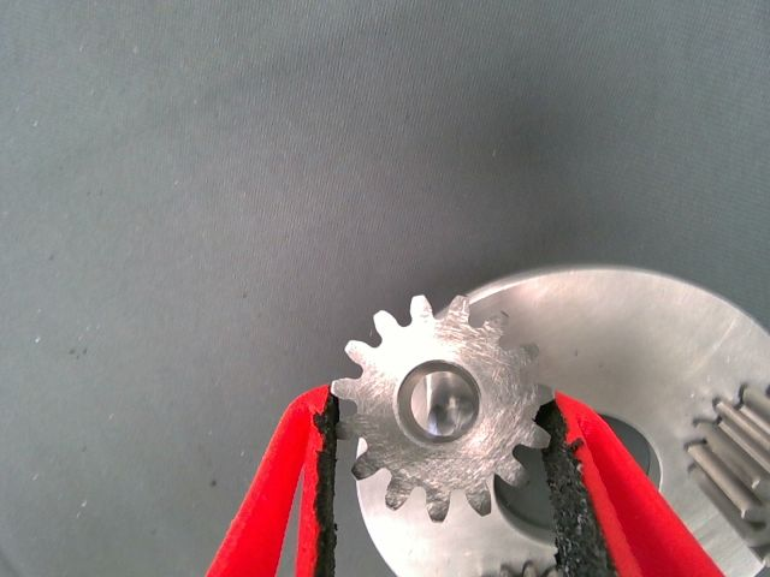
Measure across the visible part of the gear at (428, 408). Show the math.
True size ≈ 3.6 cm
Endpoints: (341, 422), (539, 392)
Size in the image = sqrt((539 - 341)^2 + (422 - 392)^2) = 200 px
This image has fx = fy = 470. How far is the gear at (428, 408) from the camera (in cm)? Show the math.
Depth = focal length * true size / size in the image = 470 * 3.6 / 200 = 8.5 cm
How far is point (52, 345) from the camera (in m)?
0.15
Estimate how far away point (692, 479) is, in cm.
13.6
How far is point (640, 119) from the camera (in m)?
0.12
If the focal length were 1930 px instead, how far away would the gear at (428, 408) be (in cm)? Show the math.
Depth = focal length * true size / size in the image = 1930 * 3.6 / 200 = 34.7 cm
